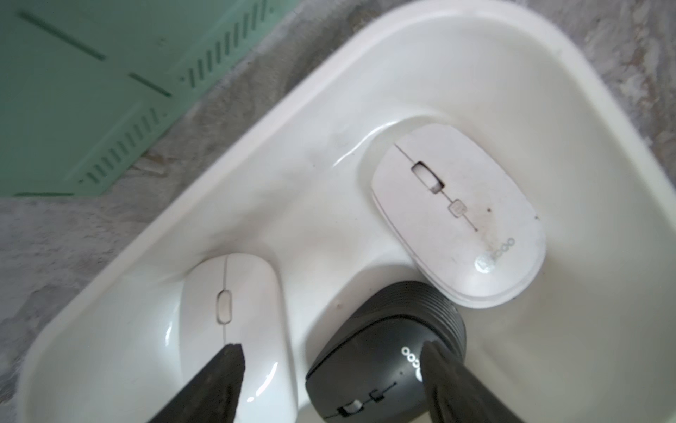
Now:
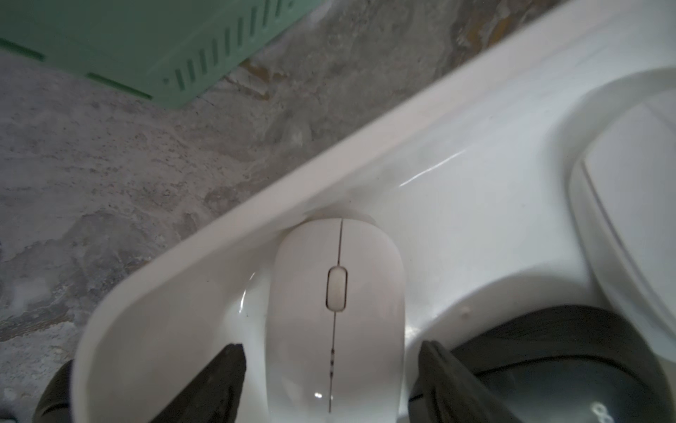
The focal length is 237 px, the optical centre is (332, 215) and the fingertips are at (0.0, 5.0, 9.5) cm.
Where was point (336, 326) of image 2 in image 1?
[226, 334]
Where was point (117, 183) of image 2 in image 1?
[59, 260]
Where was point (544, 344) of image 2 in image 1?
[377, 314]
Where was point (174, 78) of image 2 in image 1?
[87, 178]
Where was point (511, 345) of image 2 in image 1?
[357, 320]
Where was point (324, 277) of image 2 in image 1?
[214, 301]
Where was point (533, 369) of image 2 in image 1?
[367, 333]
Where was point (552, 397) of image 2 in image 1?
[379, 349]
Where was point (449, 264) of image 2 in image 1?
[318, 270]
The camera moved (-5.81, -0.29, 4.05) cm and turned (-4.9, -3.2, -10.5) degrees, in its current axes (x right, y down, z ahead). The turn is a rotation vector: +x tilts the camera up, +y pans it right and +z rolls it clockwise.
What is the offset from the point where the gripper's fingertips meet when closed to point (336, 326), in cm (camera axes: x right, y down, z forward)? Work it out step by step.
In image 1: (226, 334)
Lens distortion: small
With the camera's turn undone = (226, 334) rotated by (4.9, 3.2, 10.5) degrees = (228, 289)
Disparity in x = 228 - 336 = -108 px
Pixels from centre = 228 - 332 = -104 px
Depth = (focal length · move right - pixels from centre · move ahead) / disparity = (237 · (-5.81) - (-104) · 4.05) / (-108) = (-1376.97 - (-421.2)) / (-108) = -955.77 / (-108) = 8.8 cm
Right of the camera ≈ 0.2 cm
Down from the camera ≈ 3.9 cm
Offset = (right, down, depth) - fingertips = (0.2, 3.9, 8.8) - (0.0, 5.0, 9.5) = (0.2, -1.1, -0.7) cm
Is that point where the fingertips would close? maybe
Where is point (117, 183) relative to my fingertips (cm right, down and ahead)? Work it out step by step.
In image 1: (59, 260)
Lens distortion: small
With the camera's turn undone = (59, 260) rotated by (4.9, 3.2, 10.5) degrees = (87, 191)
Disparity in x = 87 - 117 = -30 px
Pixels from centre = 87 - 332 = -245 px
Depth = (focal length · move right - pixels from centre · move ahead) / disparity = (237 · (-5.81) - (-245) · 4.05) / (-30) = (-1376.97 - (-992.25)) / (-30) = -384.72 / (-30) = 12.8 cm
Right of the camera = (x - centre x) · depth / focal length = (117 - 332) · 12.8 / 237 = -11.6 cm
Down from the camera = (y - centre y) · depth / focal length = (183 - 215) · 12.8 / 237 = -1.7 cm
Offset = (right, down, depth) - fingertips = (-11.6, -1.7, 12.8) - (0.0, 5.0, 9.5) = (-11.6, -6.7, 3.3) cm
Is that point where the fingertips would close? no
